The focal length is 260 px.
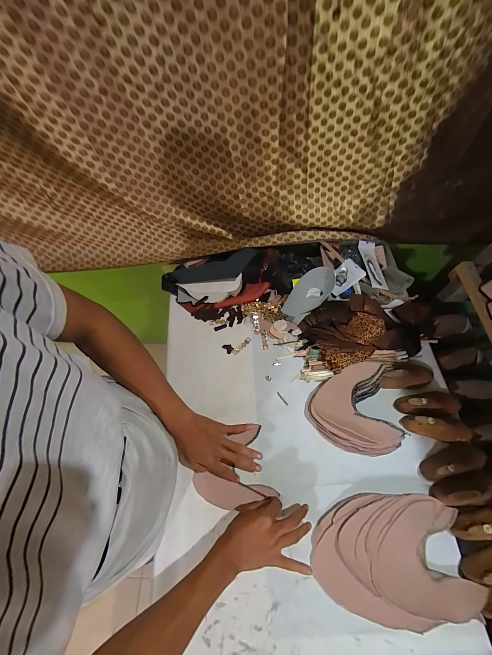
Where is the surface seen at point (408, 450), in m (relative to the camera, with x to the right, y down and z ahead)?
(0.357, 0.271, 0.571)

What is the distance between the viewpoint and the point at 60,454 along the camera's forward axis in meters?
0.265

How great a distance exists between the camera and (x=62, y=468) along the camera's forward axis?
26.3 cm

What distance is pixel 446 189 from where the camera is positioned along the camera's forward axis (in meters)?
0.667

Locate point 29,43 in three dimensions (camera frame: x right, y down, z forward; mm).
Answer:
(-358, -469, 429)

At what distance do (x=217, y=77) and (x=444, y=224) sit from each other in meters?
0.722

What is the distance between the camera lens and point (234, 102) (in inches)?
20.58

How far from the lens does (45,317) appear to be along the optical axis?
312mm

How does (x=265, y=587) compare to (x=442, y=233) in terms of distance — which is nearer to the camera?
(x=265, y=587)

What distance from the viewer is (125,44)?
1.485 feet

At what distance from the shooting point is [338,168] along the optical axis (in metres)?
0.637

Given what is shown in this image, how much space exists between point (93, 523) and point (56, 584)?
0.054 meters

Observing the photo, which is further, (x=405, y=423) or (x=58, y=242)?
(x=58, y=242)

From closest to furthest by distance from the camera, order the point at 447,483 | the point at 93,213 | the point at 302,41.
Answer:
1. the point at 302,41
2. the point at 447,483
3. the point at 93,213

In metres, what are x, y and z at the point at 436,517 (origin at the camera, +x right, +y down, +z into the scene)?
(0.363, 0.362, 0.496)

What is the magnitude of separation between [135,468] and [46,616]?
0.147 m

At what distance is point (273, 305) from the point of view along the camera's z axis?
2.396ft

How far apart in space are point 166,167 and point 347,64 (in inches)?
16.62

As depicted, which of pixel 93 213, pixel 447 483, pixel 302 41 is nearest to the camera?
pixel 302 41

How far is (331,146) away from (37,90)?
0.594 meters

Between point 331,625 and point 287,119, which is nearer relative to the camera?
point 331,625

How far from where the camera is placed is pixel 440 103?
1.679 ft

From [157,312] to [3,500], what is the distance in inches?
39.71
